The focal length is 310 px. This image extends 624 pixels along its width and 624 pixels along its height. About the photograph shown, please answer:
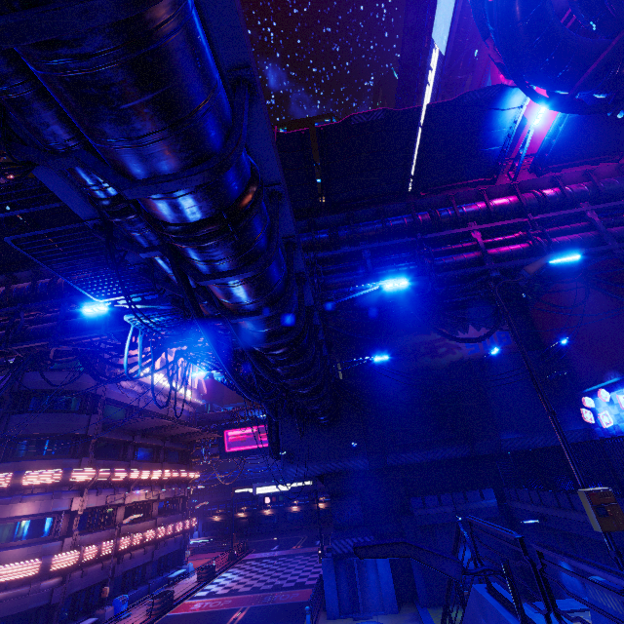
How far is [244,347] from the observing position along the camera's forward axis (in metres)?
8.17

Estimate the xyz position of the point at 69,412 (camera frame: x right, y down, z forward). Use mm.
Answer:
(-17727, 7383, 22828)

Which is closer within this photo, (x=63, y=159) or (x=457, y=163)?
(x=63, y=159)

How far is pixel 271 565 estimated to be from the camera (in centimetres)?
3166

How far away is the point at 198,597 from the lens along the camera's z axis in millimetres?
24891

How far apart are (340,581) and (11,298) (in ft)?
79.4

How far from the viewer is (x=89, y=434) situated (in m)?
22.9

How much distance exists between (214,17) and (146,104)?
6.02 feet

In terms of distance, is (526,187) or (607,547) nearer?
(607,547)

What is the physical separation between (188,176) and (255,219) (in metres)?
1.54

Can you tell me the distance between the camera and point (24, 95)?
11.8ft

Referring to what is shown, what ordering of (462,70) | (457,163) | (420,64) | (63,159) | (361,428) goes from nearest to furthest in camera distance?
1. (63,159)
2. (457,163)
3. (361,428)
4. (462,70)
5. (420,64)

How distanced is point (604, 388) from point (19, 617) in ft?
118

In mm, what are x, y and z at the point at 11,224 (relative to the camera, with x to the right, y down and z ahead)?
(-13858, -4021, 14375)

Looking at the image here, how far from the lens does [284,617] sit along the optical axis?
751 inches

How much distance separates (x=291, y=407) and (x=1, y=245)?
1785 cm

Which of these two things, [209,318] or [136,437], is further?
[136,437]

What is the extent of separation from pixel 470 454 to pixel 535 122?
20018mm

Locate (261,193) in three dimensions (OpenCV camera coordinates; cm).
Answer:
(-80, -189, 497)

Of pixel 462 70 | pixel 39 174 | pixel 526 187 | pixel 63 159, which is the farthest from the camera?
pixel 462 70

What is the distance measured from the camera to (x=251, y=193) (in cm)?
461

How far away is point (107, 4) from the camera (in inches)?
90.5

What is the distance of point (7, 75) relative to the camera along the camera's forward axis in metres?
3.41
